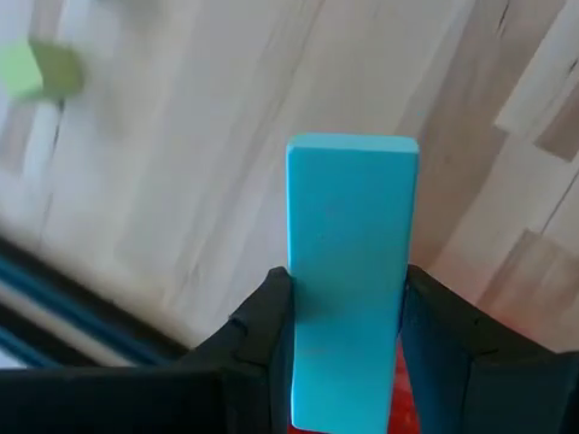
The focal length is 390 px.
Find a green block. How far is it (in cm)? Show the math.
Position in the image: (39, 65)
Opposite edges: (39, 41), (39, 99)
Span in pixels = 99 - 41 = 58 px
True span ≈ 3.3 cm
Distance from the camera = focal length × true span / span in pixels = 390 × 3.3 / 58 = 22.2 cm
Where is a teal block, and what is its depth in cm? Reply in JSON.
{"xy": [350, 170], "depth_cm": 8.9}
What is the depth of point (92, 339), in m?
0.28
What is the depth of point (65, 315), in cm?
27.6
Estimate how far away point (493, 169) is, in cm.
21.0
